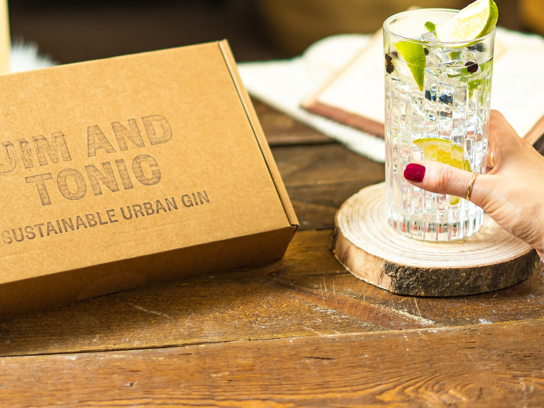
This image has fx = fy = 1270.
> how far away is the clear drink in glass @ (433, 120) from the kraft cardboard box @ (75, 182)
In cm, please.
about 24.7 cm
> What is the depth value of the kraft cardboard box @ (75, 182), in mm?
about 856 mm
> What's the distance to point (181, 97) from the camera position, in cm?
about 90.6 cm
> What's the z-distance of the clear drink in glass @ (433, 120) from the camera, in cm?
about 86.3 cm
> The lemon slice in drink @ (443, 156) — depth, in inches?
about 34.2 in
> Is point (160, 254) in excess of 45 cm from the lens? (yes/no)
yes
